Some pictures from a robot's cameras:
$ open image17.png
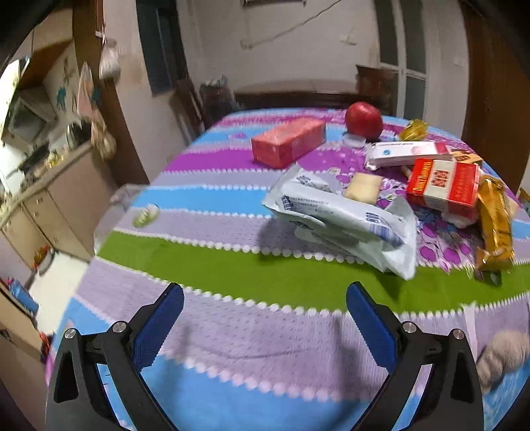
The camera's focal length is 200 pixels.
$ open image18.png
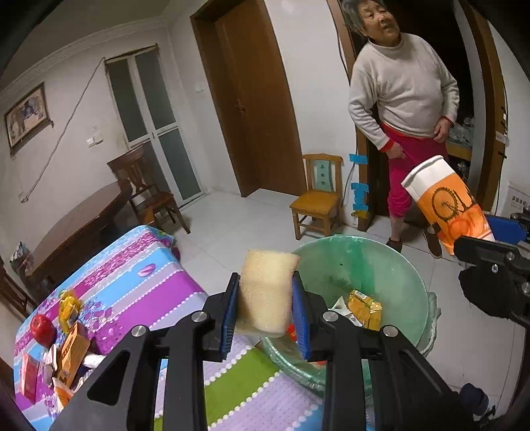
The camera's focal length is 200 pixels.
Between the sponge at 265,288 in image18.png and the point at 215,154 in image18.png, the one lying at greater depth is the point at 215,154 in image18.png.
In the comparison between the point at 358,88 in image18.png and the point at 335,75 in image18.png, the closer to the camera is the point at 358,88 in image18.png.
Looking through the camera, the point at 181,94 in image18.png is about 69.7 in away.
